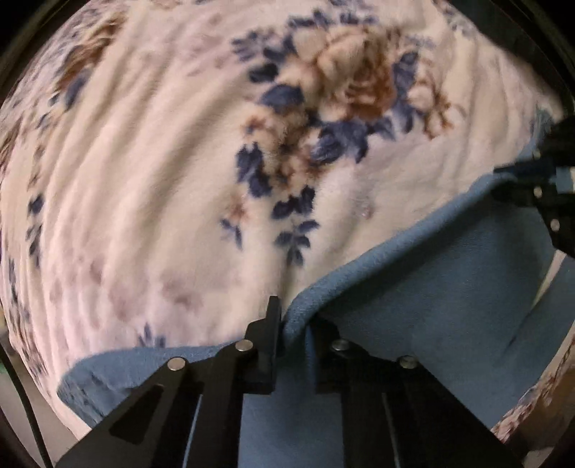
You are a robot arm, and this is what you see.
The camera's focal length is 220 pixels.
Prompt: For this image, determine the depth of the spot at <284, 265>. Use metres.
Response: 0.139 metres

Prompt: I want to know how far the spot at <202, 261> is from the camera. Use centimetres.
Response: 13.9 centimetres

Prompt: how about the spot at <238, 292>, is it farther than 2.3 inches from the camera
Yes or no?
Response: yes

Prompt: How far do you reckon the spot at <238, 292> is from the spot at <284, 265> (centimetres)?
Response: 3.5 centimetres

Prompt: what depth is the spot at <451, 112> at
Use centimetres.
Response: 12.1 centimetres

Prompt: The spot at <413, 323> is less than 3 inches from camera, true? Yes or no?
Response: no

